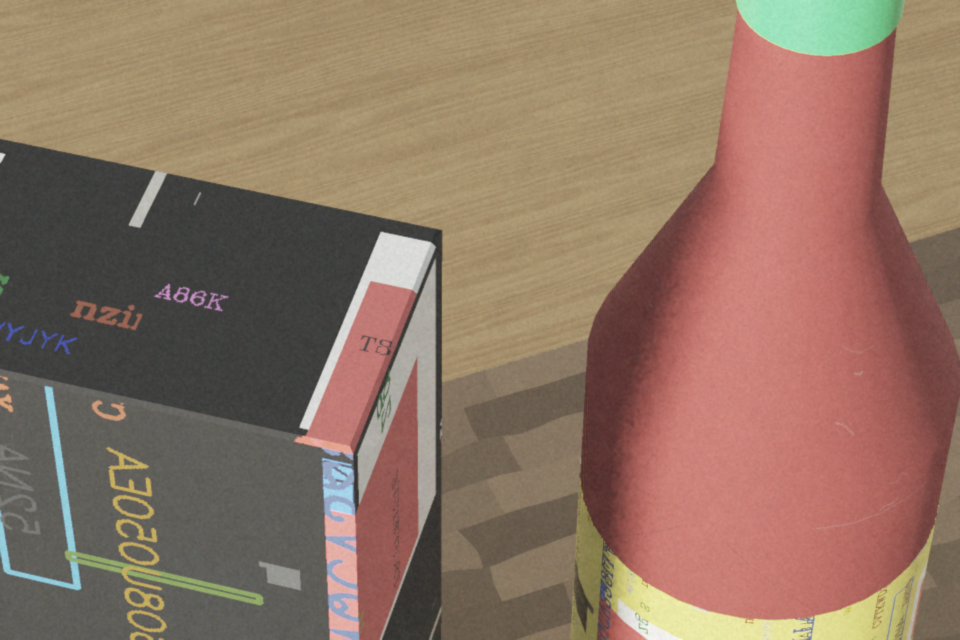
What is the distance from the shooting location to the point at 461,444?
0.834m

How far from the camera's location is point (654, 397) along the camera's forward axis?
0.584m

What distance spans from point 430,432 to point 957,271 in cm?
38.6

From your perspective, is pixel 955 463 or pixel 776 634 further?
pixel 955 463

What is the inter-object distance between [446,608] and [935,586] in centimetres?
13.1

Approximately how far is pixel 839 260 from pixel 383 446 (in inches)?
4.54

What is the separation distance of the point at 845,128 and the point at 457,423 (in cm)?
31.5

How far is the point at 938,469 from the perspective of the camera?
0.602 meters

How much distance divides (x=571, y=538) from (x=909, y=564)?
20.6 cm

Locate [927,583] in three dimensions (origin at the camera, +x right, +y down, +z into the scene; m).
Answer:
(0.120, 0.071, 0.803)

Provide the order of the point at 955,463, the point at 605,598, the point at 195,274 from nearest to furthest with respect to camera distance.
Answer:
the point at 195,274, the point at 605,598, the point at 955,463

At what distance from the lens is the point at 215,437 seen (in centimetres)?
47.2

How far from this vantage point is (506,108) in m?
2.297

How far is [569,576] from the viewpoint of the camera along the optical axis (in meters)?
0.803

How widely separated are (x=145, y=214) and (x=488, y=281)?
1.676 meters

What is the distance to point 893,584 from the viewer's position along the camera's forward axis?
0.615m

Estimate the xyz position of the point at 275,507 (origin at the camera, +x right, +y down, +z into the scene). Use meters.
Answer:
(-0.033, 0.030, 0.481)

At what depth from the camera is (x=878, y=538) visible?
23.51 inches

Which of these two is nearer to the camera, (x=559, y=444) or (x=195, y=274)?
(x=195, y=274)

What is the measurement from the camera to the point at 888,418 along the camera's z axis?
0.580 m

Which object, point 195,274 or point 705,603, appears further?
point 705,603

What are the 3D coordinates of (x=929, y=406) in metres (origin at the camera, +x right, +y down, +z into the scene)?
(0.088, 0.017, 0.588)

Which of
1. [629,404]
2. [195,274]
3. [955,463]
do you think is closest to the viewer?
[195,274]
